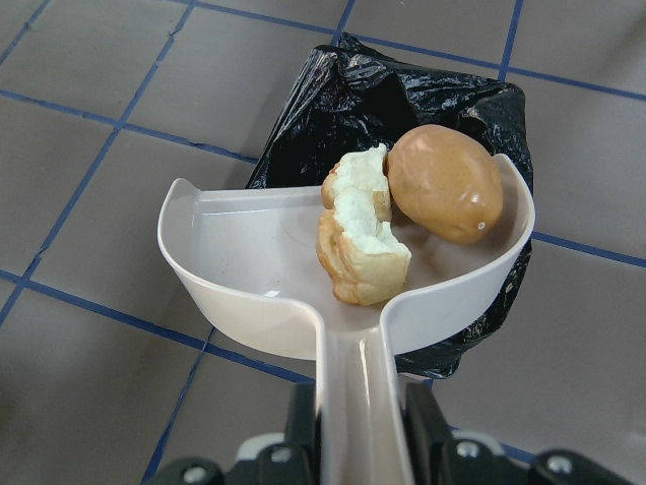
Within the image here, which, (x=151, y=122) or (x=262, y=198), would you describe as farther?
(x=151, y=122)

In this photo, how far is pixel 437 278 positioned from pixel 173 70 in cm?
53.3

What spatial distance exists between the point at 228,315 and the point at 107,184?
45.6cm

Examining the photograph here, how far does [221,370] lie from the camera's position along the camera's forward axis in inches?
20.23

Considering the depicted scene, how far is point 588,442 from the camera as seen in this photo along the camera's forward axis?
46.2 cm

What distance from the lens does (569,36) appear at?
2.066 ft

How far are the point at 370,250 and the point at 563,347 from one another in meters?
0.35

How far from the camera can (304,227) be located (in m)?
0.32

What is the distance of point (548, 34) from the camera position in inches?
24.90

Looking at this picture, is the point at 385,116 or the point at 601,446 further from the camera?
the point at 601,446

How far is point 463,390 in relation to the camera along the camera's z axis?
0.49m

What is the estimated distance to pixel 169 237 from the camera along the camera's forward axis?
0.904 ft

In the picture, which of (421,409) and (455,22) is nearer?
(421,409)

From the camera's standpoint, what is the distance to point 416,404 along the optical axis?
0.14 metres

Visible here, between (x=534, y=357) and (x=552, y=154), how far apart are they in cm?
24.8

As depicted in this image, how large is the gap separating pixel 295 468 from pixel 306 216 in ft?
0.74

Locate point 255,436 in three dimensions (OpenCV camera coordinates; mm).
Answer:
(-69, 200, 486)

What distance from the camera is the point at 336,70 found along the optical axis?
429 millimetres

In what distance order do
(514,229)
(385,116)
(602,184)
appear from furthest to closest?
(602,184) → (385,116) → (514,229)

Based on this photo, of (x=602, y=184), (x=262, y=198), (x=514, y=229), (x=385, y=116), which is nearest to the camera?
(x=514, y=229)

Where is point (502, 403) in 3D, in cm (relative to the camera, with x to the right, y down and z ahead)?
(18.3, 16.4, 48.1)

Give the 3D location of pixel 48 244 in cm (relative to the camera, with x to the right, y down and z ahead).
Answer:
(-33.9, 0.2, 58.3)

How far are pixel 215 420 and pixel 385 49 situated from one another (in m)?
0.51
